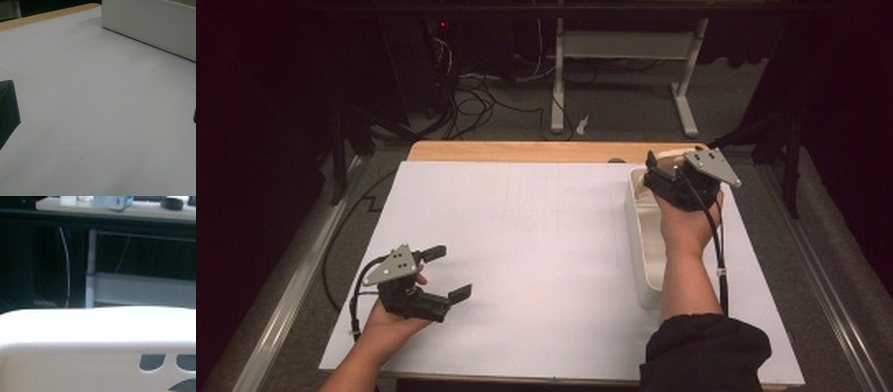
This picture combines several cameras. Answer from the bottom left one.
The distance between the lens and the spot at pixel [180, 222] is 966 mm.
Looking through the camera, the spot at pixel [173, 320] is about 79 mm away.
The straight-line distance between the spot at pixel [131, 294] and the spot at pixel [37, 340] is 1637 mm.
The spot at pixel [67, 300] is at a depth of 1784 mm.
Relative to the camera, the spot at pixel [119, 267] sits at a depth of 1720 mm.
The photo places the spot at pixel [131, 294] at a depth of 1699 mm.
